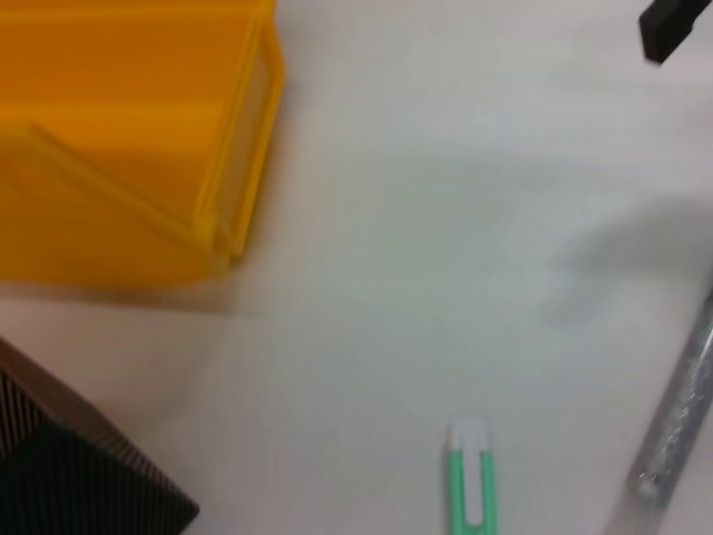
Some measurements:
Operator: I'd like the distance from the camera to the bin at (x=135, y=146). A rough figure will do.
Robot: about 35 cm
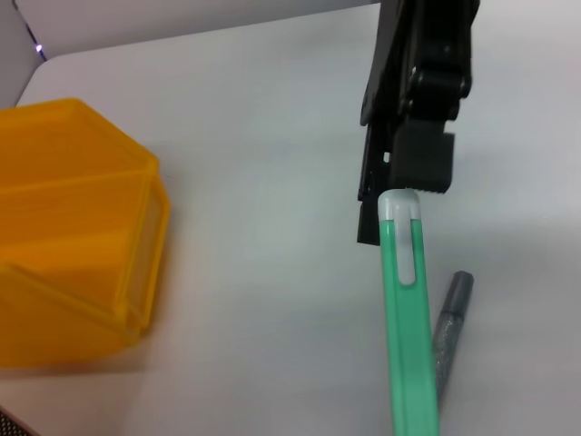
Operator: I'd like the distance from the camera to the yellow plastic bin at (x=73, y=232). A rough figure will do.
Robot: about 44 cm
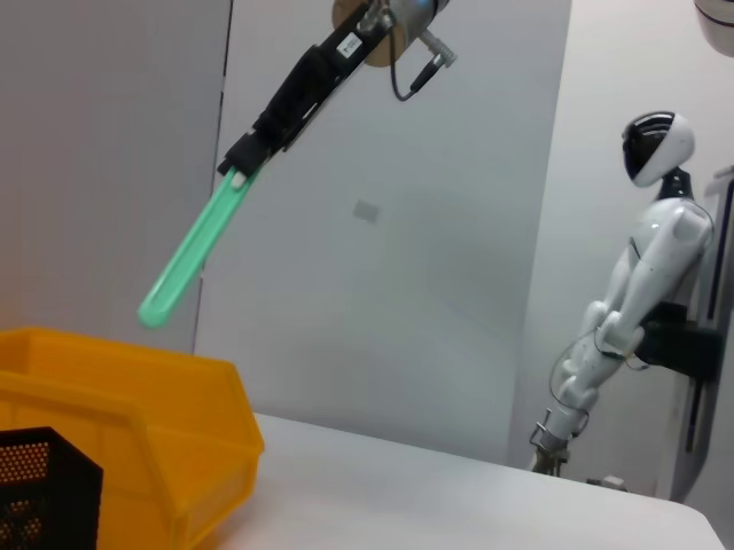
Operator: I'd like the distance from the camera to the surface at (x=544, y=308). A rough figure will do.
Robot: about 246 cm
